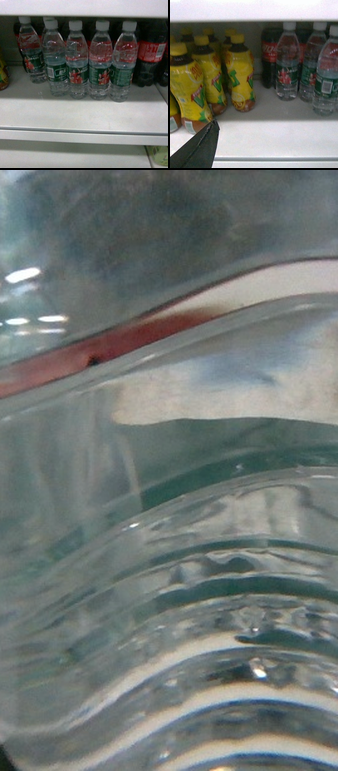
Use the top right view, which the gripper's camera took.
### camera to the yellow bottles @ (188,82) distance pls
about 329 millimetres

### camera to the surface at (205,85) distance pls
about 401 millimetres

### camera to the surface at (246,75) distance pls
about 401 millimetres

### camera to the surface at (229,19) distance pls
about 202 millimetres

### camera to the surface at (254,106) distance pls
about 481 millimetres

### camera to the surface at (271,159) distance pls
about 331 millimetres

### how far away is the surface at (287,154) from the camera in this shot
about 332 millimetres

